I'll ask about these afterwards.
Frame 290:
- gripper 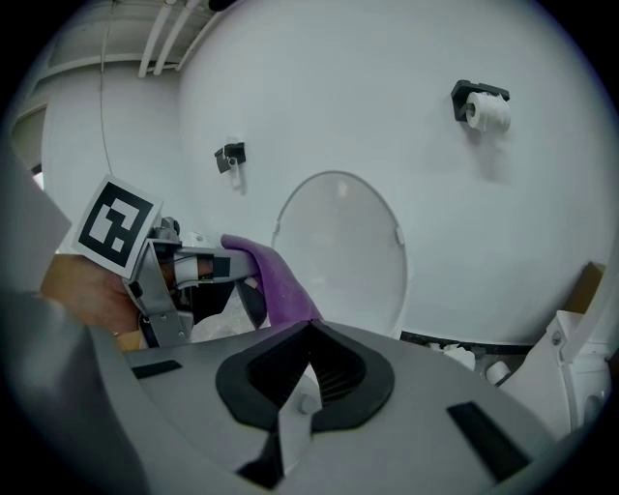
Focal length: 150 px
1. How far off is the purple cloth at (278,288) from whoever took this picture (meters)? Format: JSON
{"result_m": 0.146}
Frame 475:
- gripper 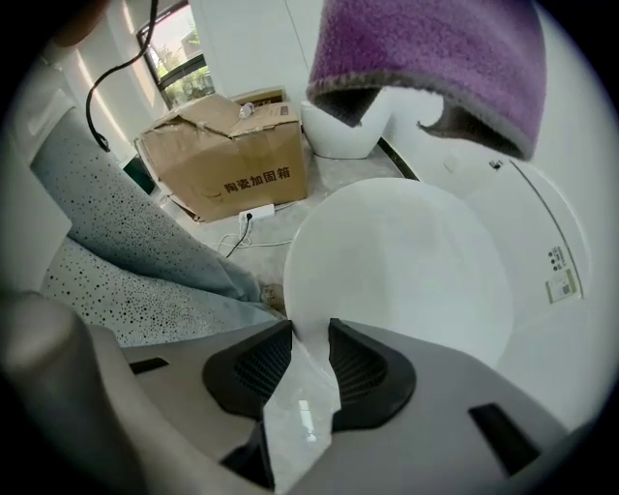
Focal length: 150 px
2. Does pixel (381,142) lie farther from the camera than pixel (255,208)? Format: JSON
{"result": true}
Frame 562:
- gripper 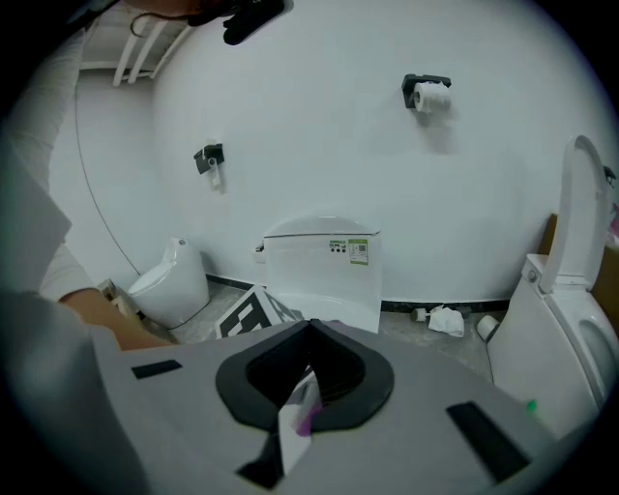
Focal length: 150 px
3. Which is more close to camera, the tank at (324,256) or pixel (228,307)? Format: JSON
{"result": "tank at (324,256)"}
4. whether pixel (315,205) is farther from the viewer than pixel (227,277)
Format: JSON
{"result": false}
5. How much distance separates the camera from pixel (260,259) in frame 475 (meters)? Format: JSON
{"result_m": 0.717}
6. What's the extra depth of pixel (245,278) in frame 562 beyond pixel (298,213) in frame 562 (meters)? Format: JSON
{"result_m": 0.426}
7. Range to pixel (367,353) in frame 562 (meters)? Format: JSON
{"result_m": 0.061}
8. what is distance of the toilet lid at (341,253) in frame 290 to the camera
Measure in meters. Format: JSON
{"result_m": 0.316}
